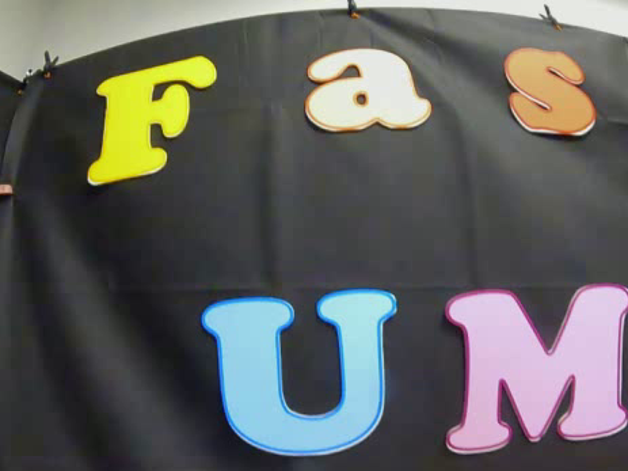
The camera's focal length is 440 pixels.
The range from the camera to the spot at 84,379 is 69.1cm.
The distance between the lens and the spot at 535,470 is 56.3cm.
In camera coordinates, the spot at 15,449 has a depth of 61.7cm.
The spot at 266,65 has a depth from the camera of 90.6cm.
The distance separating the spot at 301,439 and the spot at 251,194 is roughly 50.2cm.
